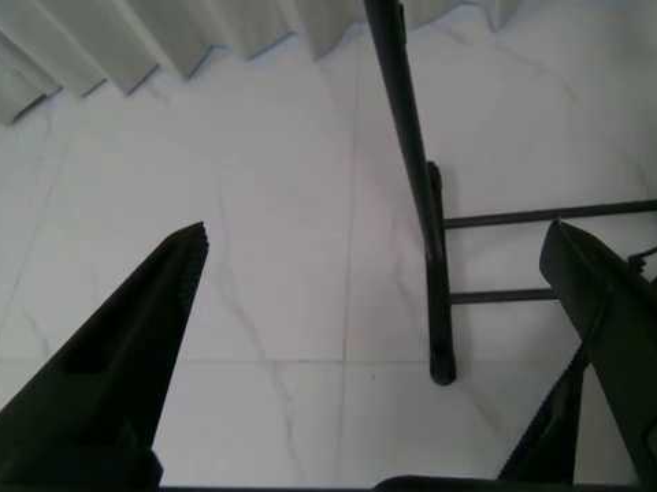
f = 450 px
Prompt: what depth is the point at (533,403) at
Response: 65.3 cm

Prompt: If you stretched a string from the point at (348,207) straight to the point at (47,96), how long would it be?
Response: 101.3 cm

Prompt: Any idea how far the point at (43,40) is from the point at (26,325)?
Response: 68.6 cm

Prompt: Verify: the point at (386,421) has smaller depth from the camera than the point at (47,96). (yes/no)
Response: yes

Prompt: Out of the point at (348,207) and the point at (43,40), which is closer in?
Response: the point at (348,207)

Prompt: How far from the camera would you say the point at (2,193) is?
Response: 117.5 cm

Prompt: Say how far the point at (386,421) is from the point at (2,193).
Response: 113.9 cm

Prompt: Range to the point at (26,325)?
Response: 96.5 cm

